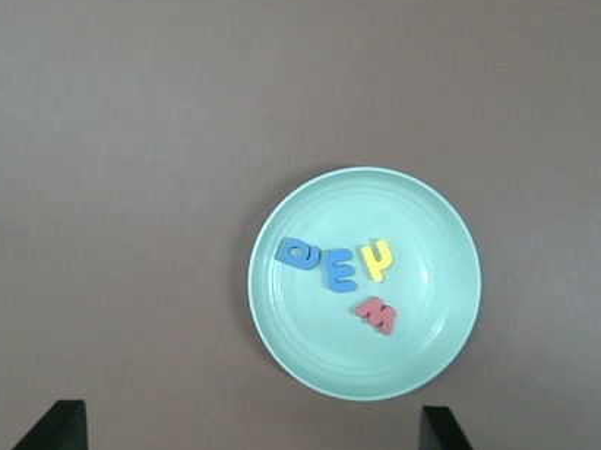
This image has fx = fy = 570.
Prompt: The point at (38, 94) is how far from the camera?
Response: 49.8 centimeters

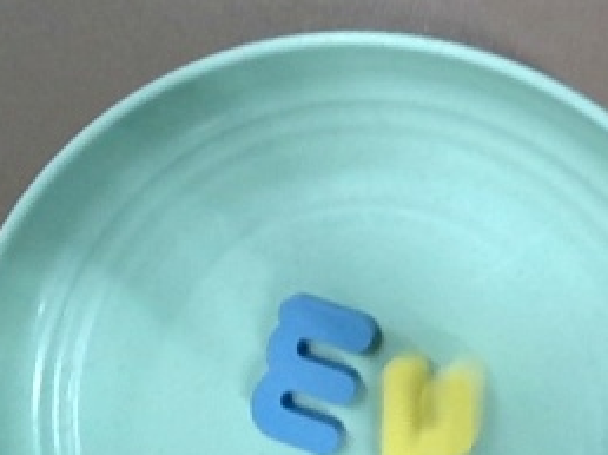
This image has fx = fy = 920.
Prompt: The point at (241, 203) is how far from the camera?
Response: 23.6 centimeters

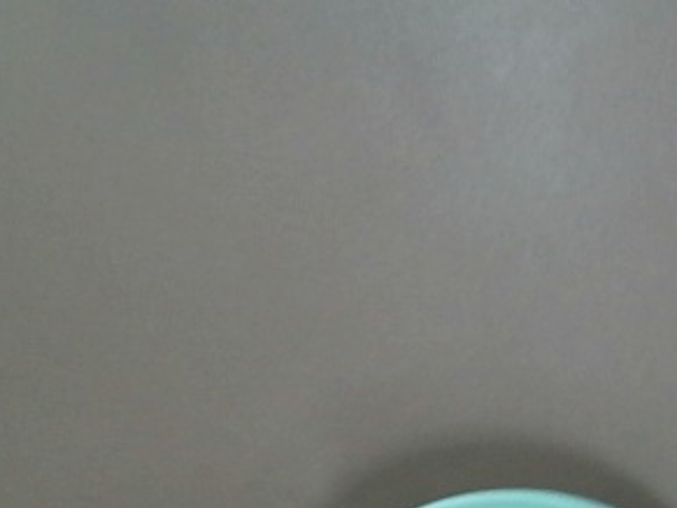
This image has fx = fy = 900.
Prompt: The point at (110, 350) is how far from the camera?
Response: 40.0 centimeters

